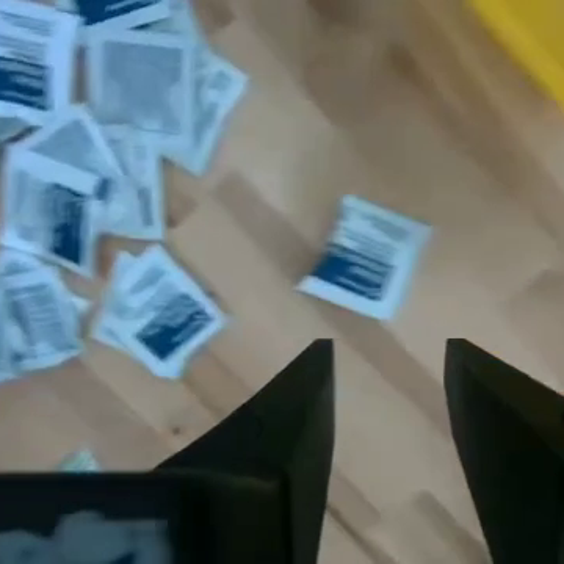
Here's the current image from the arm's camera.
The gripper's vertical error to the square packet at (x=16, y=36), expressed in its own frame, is 7.7 cm up.
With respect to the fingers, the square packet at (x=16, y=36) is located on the left.
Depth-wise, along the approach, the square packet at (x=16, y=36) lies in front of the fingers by 14.1 cm.
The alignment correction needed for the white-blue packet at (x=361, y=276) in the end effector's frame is 0.6 cm left and 2.8 cm down.
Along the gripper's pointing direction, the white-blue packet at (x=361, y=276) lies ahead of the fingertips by 13.0 cm.
